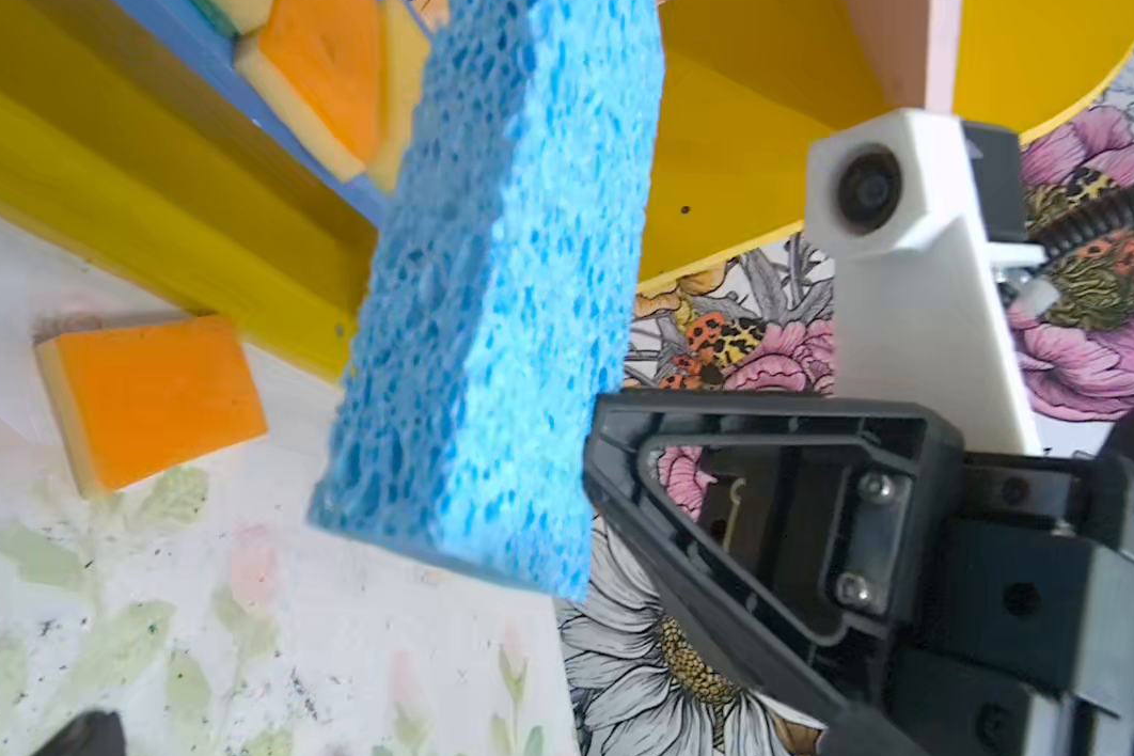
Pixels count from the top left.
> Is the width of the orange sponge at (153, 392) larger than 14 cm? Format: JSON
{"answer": false}
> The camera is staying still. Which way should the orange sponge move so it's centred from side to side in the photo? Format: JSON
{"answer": "right"}
